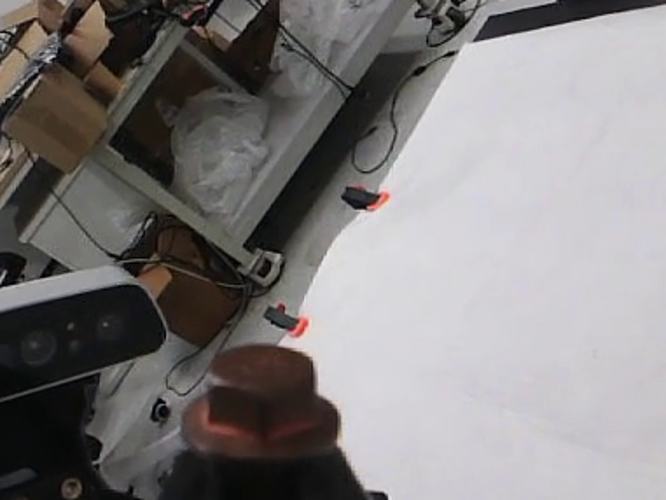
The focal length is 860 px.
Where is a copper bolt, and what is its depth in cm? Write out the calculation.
Pixel: (264, 411)
Endpoints: (260, 347), (260, 458)
Size in the image = 458 - 347 = 111 px
Actual size ≈ 1.4 cm
Distance from the camera = focal length · actual size / size in the image = 860 · 1.4 / 111 = 10.8 cm
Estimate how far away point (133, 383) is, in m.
3.009
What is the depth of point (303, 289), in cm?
244.2
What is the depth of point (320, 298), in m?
0.718
